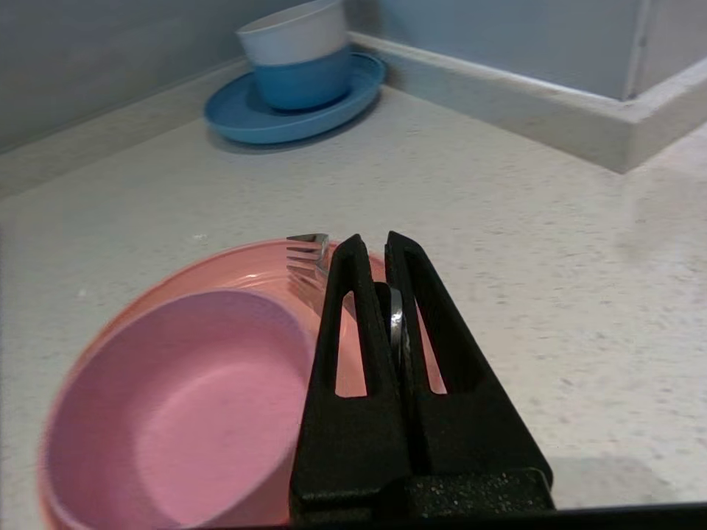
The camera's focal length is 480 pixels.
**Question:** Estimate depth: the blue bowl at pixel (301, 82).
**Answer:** The blue bowl at pixel (301, 82) sits about 51.0 centimeters away.

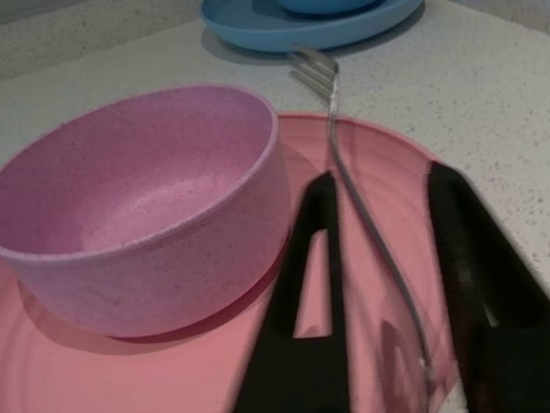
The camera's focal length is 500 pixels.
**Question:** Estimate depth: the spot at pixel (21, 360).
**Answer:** The spot at pixel (21, 360) sits about 20.8 centimeters away.

